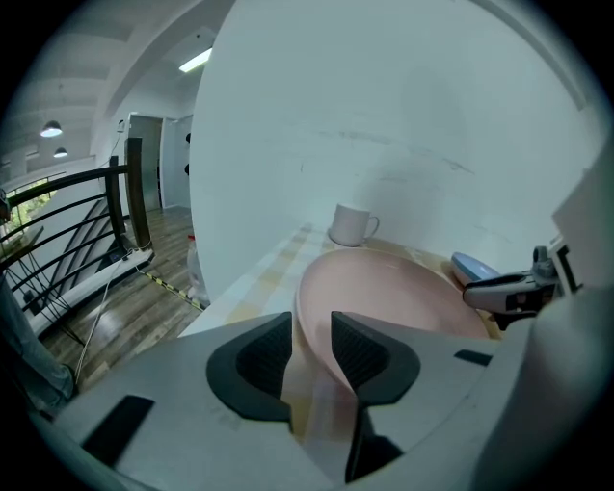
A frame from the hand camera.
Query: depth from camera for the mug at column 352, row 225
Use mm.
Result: 317 millimetres
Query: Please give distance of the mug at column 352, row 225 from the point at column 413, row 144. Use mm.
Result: 304 millimetres
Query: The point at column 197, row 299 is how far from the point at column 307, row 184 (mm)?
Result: 1254 millimetres
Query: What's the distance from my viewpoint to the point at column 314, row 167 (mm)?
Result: 394 millimetres
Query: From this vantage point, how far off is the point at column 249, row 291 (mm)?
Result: 173 millimetres
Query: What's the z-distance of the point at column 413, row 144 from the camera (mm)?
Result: 296 millimetres
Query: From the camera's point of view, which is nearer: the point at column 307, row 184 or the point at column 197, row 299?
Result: the point at column 307, row 184
